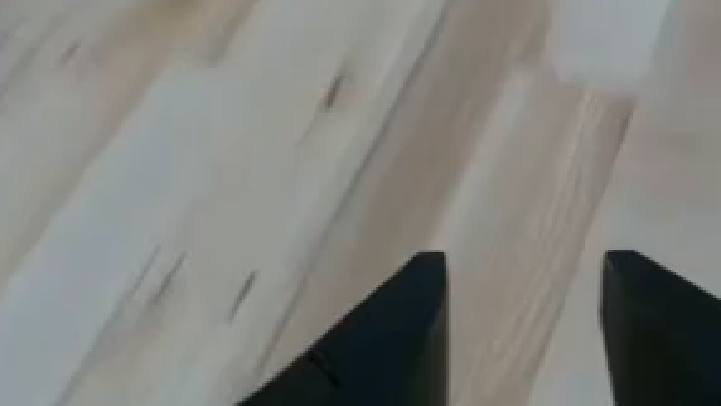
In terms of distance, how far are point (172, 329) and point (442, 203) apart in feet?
0.296

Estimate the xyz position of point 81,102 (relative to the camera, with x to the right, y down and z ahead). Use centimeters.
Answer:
(-10.4, -3.9, 32.0)

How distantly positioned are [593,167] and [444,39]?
77 mm

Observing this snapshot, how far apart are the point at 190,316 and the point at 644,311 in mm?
192

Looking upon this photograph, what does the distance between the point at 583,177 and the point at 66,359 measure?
167 mm

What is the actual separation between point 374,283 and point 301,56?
100 mm

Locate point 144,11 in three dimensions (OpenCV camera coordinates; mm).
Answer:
(-87, -78, 339)

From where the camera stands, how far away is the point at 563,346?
0.725ft

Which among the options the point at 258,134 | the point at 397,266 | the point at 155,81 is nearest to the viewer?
the point at 397,266

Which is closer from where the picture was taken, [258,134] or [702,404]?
[702,404]

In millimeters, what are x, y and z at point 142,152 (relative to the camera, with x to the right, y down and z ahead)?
(-76, -18, 299)

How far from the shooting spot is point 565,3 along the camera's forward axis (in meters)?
0.284

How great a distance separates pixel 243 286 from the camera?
0.259 m

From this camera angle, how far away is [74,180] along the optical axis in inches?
11.81

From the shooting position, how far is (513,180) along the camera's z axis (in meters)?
0.253

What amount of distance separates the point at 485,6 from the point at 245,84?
92 millimetres

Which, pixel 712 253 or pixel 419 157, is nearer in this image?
pixel 712 253

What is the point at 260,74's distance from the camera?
0.997ft

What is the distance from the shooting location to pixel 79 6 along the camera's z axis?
0.351 meters

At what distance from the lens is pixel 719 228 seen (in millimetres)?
226

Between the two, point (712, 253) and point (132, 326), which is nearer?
point (712, 253)

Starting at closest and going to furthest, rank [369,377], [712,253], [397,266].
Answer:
1. [369,377]
2. [712,253]
3. [397,266]

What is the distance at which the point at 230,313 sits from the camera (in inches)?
10.02
